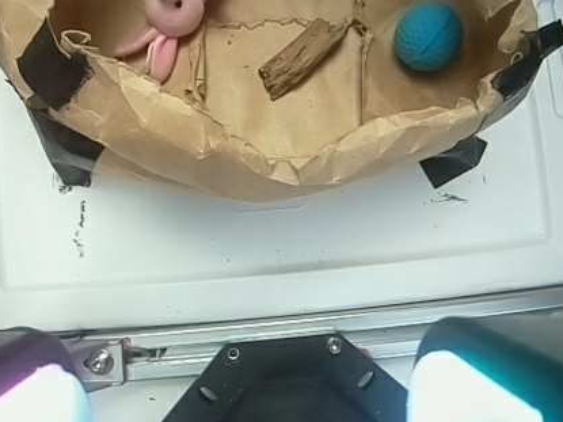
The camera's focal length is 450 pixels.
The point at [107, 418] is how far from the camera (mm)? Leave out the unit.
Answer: 273
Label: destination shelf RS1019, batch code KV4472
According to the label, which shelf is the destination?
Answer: Shelf RS1019
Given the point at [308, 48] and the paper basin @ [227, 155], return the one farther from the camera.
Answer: point at [308, 48]
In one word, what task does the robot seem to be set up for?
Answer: Picking
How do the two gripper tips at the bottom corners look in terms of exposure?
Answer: Overexposed and glowing
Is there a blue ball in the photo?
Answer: Yes, there is
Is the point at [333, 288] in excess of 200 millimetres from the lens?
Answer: Yes.
